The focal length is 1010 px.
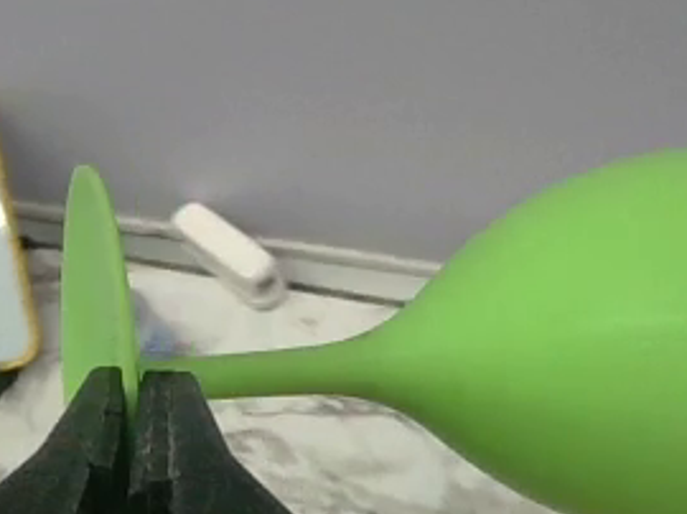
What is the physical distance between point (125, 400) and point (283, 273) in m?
0.60

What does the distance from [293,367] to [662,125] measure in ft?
1.24

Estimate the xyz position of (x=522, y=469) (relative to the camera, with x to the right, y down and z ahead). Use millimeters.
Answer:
(32, 38, 186)

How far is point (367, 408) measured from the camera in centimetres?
64.9

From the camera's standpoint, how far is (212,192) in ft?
2.40

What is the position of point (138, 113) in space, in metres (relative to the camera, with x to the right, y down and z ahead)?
(-0.140, -0.098, 0.673)

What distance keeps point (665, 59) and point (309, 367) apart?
34.5 centimetres

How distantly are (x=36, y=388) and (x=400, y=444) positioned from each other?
29.1 centimetres

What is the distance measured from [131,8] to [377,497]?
1.067 ft

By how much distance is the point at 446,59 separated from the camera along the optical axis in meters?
0.52

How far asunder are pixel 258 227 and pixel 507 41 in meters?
0.30

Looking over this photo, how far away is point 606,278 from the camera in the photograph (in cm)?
18.1

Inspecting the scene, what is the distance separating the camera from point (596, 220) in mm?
191

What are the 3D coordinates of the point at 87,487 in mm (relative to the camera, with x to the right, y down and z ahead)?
(-25, 22, 95)

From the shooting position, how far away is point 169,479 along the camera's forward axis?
0.320ft

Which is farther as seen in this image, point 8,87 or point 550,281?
point 8,87

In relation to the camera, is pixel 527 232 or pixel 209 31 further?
pixel 209 31

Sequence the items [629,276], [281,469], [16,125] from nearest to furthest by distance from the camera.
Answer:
[629,276]
[281,469]
[16,125]

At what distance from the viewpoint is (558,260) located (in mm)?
187

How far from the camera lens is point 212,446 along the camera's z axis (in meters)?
0.11

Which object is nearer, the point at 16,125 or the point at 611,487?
the point at 611,487

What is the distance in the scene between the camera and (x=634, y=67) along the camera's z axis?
48.7 centimetres

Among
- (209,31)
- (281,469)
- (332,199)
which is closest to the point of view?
(209,31)
